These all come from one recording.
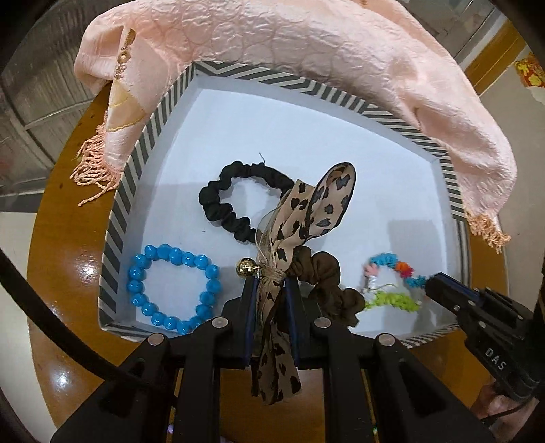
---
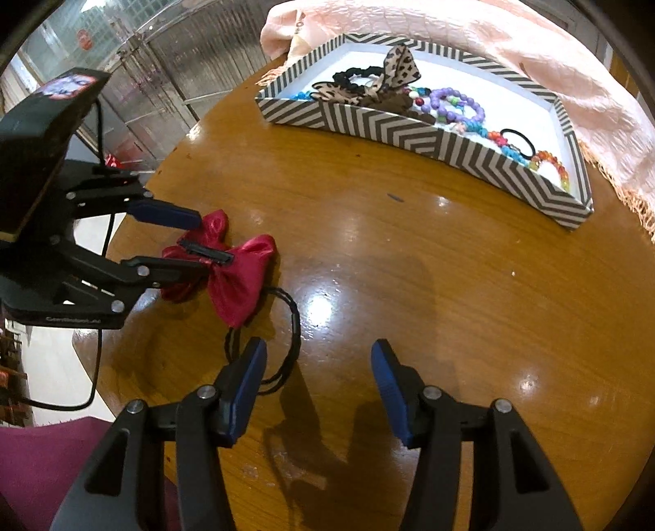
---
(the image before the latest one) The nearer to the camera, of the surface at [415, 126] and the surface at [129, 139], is the surface at [129, 139].
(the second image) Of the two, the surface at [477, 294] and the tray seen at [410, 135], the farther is the tray seen at [410, 135].
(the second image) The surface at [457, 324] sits 0.133 metres from the camera.
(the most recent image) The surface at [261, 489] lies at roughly 0.117 metres from the camera.
